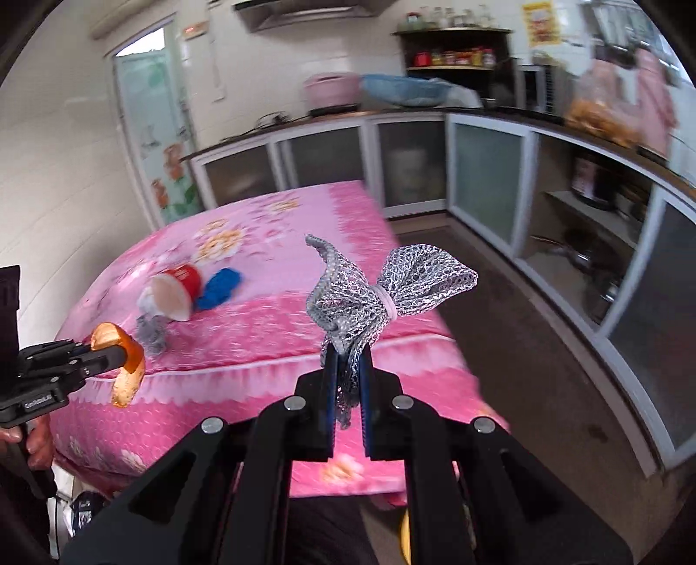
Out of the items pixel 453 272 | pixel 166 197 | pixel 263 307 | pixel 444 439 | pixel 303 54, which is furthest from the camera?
pixel 166 197

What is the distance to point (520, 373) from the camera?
29.52 inches

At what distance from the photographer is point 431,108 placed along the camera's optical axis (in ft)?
3.823

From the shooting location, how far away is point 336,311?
125 millimetres

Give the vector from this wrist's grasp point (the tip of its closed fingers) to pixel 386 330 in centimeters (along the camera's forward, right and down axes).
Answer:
(18.0, 4.4, 2.0)

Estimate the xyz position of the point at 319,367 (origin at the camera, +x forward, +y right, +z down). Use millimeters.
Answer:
(278, -31, 91)

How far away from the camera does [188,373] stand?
27.6cm

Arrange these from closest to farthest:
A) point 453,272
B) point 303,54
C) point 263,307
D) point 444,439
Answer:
point 444,439
point 453,272
point 263,307
point 303,54

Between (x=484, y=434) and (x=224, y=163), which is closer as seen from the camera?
(x=484, y=434)

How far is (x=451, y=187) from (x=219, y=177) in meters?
1.288

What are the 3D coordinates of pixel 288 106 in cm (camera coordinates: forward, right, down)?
(149.4, -40.1, -118.5)

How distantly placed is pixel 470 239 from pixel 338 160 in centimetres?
84.4

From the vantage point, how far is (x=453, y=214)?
1459mm

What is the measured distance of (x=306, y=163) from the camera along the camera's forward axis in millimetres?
1257

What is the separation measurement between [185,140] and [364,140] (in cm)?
184.6

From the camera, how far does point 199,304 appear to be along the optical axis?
381 millimetres

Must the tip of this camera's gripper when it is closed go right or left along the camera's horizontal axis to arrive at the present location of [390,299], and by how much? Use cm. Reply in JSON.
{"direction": "right", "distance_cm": 1.9}

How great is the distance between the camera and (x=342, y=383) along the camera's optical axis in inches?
4.63

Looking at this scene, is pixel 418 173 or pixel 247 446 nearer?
pixel 247 446

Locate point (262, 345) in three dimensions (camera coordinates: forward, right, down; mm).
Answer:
(311, -105, 78)

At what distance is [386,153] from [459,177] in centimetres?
42.0

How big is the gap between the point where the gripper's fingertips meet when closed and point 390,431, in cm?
6.0

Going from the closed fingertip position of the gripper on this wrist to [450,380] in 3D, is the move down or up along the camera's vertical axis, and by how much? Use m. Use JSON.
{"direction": "down", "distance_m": 0.067}

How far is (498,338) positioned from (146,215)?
245.9 cm

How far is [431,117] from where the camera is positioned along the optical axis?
120.8 cm

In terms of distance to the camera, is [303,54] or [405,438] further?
[303,54]

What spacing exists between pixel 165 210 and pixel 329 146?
1.603 m
